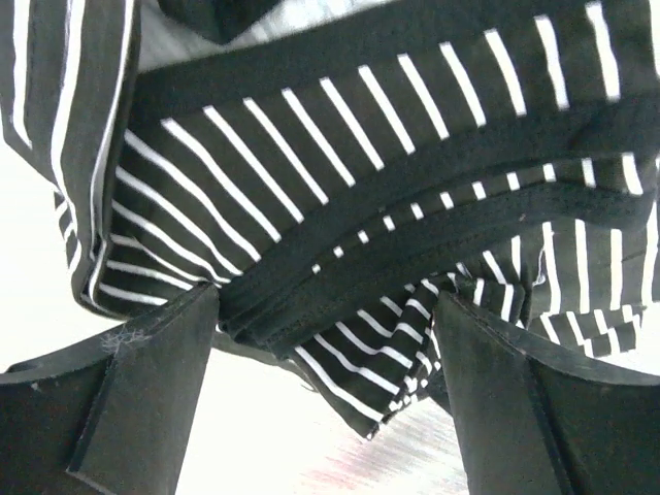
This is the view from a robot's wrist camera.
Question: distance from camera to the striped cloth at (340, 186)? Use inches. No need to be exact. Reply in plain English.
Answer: About 5 in.

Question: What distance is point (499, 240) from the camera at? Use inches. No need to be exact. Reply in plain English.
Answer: Its depth is about 5 in.

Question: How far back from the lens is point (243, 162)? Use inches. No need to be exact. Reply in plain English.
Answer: 5 in.

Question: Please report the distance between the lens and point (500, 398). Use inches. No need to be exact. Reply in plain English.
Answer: It's roughly 4 in from the lens.

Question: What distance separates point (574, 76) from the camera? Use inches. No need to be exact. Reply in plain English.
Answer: Close to 4 in.

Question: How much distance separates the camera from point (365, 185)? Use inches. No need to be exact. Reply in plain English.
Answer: 5 in.

